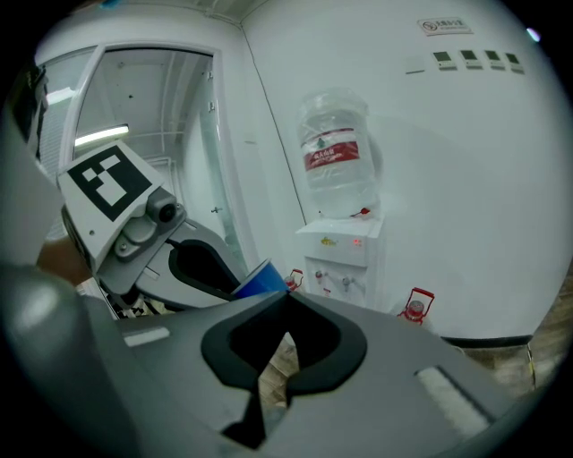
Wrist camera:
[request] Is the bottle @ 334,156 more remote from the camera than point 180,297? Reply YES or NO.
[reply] YES
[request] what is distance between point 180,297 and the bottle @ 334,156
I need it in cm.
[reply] 44.9 centimetres
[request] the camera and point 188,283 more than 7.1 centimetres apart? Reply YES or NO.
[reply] YES
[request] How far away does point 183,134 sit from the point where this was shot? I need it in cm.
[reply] 234.9 centimetres
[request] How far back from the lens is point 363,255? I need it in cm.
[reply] 36.5 centimetres
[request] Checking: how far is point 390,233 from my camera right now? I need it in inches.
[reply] 20.2 inches
